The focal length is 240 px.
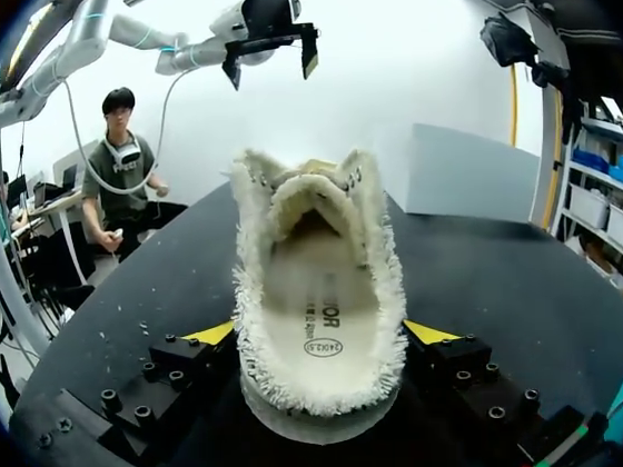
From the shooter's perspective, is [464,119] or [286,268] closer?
[286,268]

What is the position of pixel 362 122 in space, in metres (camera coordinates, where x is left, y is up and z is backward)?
(-0.325, 0.734, -1.408)

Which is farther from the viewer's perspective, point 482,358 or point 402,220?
point 402,220

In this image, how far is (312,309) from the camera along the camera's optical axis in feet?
0.400

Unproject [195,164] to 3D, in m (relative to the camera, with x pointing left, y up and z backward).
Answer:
(0.841, 0.505, -1.501)

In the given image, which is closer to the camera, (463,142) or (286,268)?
(286,268)

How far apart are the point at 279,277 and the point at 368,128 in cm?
152.5

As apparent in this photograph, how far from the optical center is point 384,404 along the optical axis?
6.7cm

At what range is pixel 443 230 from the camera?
0.281m

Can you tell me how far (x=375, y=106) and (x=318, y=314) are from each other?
1.577m

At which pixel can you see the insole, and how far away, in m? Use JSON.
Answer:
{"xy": [322, 313], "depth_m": 0.120}

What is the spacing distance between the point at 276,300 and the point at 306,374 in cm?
5.1

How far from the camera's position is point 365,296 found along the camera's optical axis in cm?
12.5

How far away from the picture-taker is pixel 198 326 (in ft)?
0.439

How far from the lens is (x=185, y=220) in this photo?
1.050ft

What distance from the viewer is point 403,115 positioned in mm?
1364

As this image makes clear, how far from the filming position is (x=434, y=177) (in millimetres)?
316
